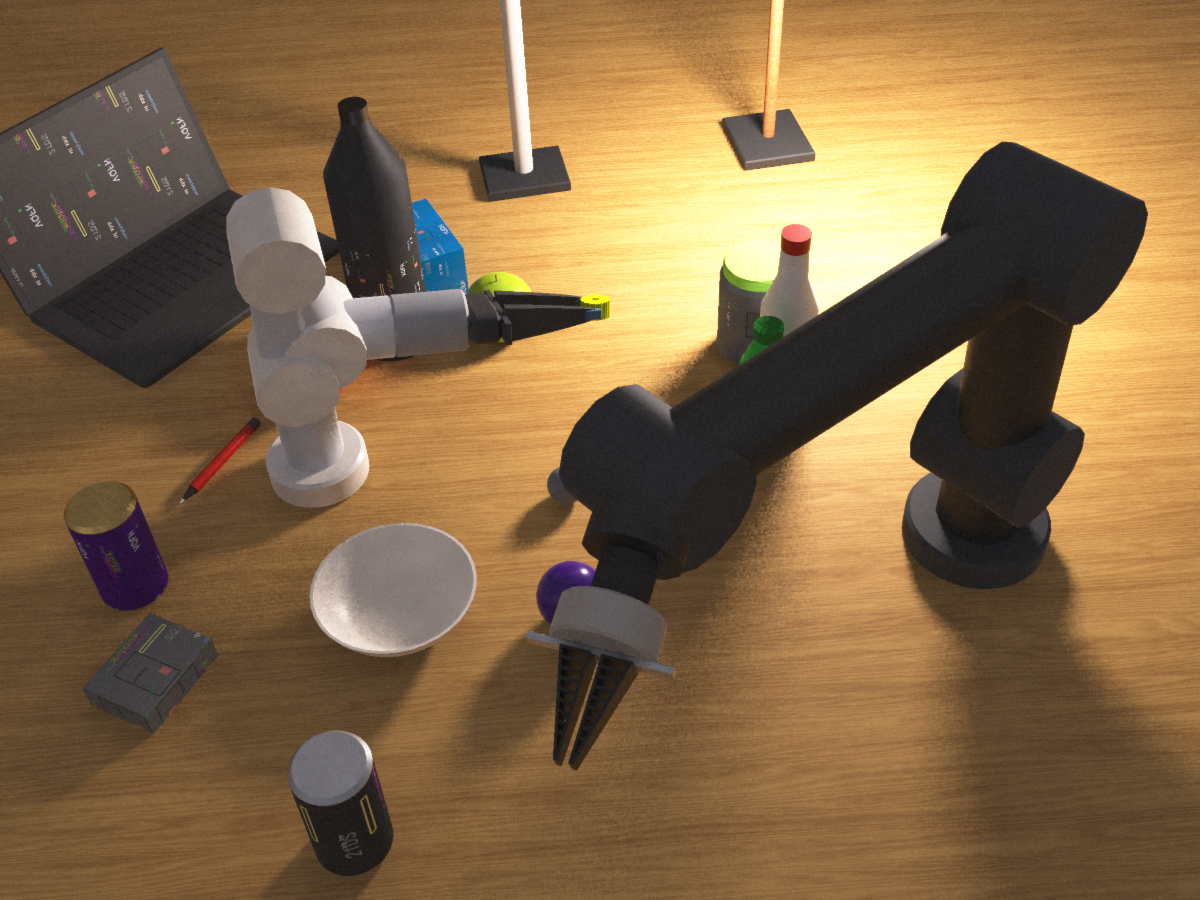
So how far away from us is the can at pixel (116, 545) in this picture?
122cm.
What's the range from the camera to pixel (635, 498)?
99cm.
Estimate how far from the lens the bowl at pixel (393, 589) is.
129cm.
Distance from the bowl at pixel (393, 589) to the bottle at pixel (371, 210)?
40cm.
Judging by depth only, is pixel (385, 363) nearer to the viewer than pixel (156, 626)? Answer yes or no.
No.
